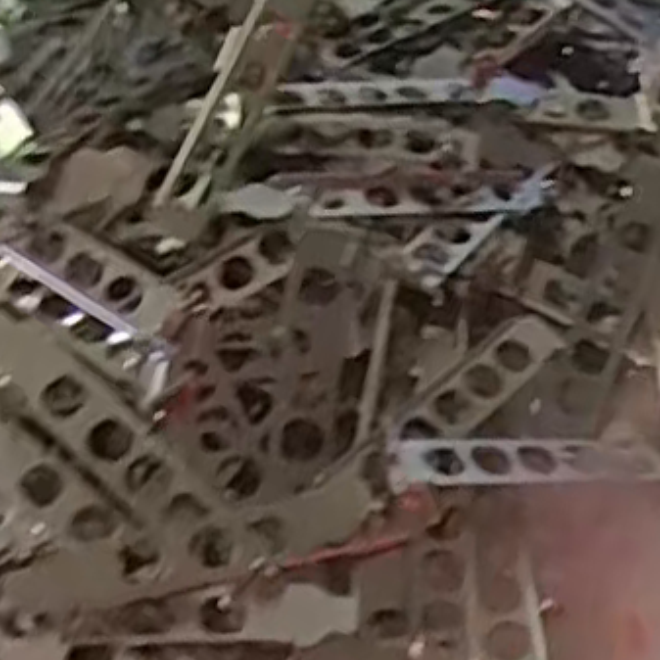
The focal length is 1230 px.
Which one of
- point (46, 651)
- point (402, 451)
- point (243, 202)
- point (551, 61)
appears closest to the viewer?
point (46, 651)

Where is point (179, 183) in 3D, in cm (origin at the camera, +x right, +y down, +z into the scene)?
(-5.1, -5.0, 42.0)

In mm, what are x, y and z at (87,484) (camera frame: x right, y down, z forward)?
(-69, 43, 358)

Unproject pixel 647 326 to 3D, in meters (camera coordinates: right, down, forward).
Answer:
(0.107, -0.001, 0.413)

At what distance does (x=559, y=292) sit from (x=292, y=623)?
0.156 metres

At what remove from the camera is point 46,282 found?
14.93 inches

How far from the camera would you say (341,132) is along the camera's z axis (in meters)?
0.428

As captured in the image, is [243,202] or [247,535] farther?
[243,202]

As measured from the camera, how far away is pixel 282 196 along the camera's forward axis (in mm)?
394

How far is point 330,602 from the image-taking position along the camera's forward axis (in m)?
0.340

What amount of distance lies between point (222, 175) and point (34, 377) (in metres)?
0.096

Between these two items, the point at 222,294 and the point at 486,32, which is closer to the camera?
the point at 222,294

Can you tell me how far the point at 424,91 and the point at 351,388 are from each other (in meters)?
0.117

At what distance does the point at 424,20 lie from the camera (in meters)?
0.491

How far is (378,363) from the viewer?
1.288ft

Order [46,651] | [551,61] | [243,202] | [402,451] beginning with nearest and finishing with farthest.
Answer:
1. [46,651]
2. [402,451]
3. [243,202]
4. [551,61]

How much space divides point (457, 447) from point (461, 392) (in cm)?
2.5

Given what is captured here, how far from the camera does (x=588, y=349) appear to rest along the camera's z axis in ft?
1.343

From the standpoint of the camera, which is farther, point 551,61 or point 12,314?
point 551,61

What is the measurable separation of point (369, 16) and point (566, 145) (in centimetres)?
9.7

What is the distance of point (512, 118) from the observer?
17.67 inches

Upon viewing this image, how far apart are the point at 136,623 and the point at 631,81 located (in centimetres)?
28.3

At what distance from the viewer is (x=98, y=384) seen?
0.362m
